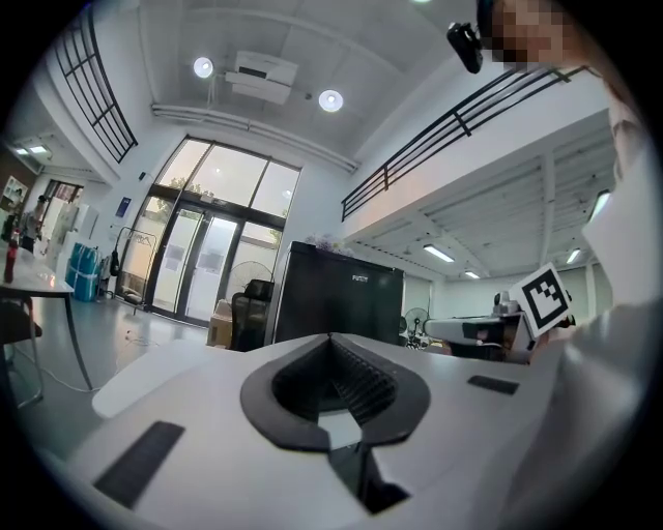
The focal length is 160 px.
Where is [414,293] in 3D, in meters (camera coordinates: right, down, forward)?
(3.148, 1.266, 5.328)

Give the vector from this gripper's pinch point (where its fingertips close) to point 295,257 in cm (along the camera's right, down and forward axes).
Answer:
(-10.1, -6.0, 30.9)

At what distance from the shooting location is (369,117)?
330.2 centimetres

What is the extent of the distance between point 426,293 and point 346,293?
21.366 feet

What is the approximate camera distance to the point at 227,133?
298.6 centimetres

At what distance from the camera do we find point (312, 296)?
41.5cm

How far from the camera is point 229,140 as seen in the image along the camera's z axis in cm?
320.5

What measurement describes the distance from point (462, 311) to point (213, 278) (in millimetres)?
7371

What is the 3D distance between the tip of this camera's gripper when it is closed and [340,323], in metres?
0.346

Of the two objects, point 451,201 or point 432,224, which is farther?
point 432,224

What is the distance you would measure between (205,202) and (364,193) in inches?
141.84

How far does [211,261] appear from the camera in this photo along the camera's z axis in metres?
2.882

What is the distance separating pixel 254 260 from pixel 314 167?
9.889 feet

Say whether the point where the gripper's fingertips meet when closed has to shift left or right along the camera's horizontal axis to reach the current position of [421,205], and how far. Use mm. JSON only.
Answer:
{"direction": "right", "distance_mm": 1177}

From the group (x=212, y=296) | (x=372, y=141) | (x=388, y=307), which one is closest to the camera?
(x=388, y=307)

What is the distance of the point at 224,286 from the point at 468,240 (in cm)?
526.1

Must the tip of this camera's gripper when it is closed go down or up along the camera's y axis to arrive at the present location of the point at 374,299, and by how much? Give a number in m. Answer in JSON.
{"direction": "down", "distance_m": 0.076}

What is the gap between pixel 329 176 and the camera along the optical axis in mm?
4182

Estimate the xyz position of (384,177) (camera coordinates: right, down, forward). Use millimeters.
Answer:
(1028, -1544, 2657)

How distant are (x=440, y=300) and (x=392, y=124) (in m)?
6.039

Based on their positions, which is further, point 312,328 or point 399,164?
point 399,164

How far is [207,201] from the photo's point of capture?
2898 mm

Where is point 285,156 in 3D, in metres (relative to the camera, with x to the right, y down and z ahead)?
(-1.239, -2.857, 3.803)

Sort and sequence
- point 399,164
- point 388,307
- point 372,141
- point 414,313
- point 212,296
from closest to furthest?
point 388,307, point 399,164, point 212,296, point 372,141, point 414,313

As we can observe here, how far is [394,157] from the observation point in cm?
246.3

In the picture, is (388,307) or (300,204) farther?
(300,204)

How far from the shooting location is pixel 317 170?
4.062m
